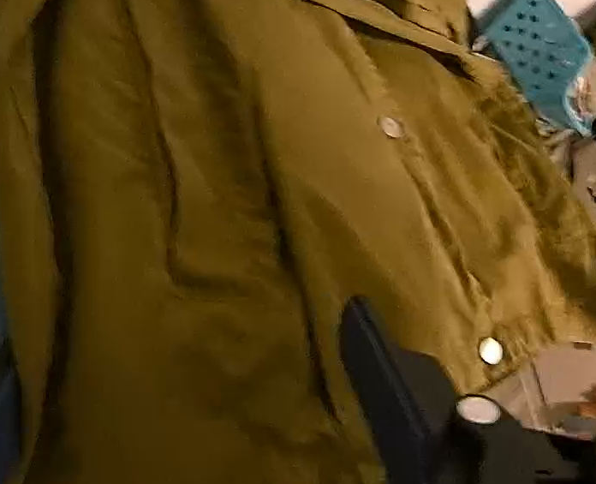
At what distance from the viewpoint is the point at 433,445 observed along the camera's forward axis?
0.262 feet

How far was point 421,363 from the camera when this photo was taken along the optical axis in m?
0.097

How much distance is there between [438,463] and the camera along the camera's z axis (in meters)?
0.077

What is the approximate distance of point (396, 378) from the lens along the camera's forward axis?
9.4 cm

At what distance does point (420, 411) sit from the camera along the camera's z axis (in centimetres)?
8.5

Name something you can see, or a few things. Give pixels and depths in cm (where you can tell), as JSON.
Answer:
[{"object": "olive-green jacket", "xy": [193, 62]}, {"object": "blue plastic chair", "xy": [541, 37], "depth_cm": 90.9}]

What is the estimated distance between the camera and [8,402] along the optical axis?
82 mm
